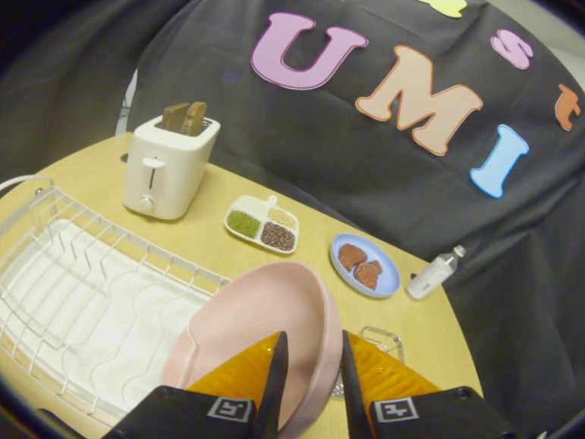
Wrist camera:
For the point at column 185, row 94 versus the point at column 164, row 186, the deeper object is the point at column 185, row 94.
The estimated depth of the point at column 168, row 329 from the camera is 0.256 m.
From the viewpoint of this photo, the point at column 507, row 343 is 0.598 m away.
